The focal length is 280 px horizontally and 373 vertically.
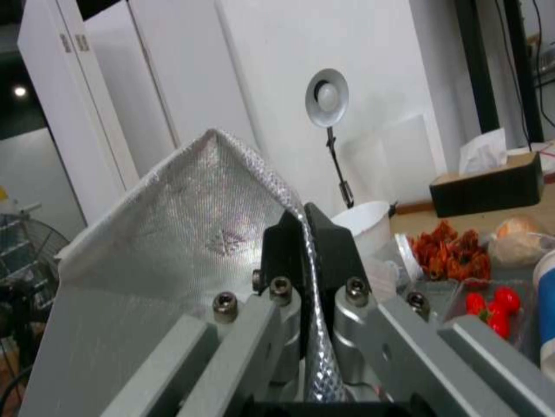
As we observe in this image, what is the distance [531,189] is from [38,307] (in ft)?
4.975

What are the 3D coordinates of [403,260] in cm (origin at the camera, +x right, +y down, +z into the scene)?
(24.6, 7.7, 55.4)

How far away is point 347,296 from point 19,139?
16.991ft

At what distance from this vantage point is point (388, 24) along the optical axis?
851mm

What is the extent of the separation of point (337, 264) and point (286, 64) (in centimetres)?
119.7

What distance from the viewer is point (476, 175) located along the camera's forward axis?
70.2 centimetres

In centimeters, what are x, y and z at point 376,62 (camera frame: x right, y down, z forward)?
(31.5, -35.8, 91.5)

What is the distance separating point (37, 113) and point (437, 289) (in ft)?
17.462

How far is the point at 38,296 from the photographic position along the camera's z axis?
1.006m

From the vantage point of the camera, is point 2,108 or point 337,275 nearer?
point 337,275

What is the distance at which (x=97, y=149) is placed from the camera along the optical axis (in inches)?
37.11

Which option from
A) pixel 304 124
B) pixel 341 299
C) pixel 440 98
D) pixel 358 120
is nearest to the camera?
pixel 341 299

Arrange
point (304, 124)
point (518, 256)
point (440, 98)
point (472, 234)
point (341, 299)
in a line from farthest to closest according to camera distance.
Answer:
1. point (304, 124)
2. point (440, 98)
3. point (472, 234)
4. point (518, 256)
5. point (341, 299)

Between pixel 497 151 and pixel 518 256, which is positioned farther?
pixel 497 151

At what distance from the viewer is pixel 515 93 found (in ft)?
4.023

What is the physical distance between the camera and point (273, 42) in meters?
1.218

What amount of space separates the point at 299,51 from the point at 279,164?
0.438 m

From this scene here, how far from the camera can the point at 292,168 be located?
1381mm

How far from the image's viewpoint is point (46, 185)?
3843mm

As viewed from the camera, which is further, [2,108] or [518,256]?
[2,108]

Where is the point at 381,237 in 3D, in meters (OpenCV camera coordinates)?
(0.259, 0.055, 0.711)

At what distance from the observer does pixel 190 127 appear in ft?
3.988

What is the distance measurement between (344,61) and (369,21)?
132 mm
